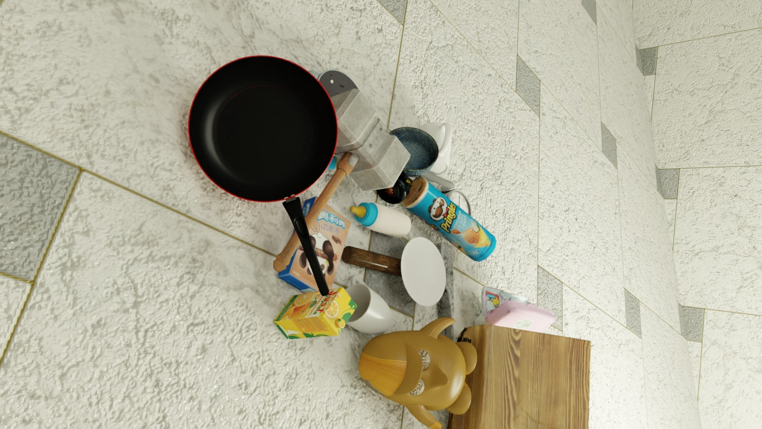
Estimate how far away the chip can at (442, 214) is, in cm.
114.7
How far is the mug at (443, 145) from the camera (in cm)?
116.8
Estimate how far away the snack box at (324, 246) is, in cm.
90.6
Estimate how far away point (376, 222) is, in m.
0.997
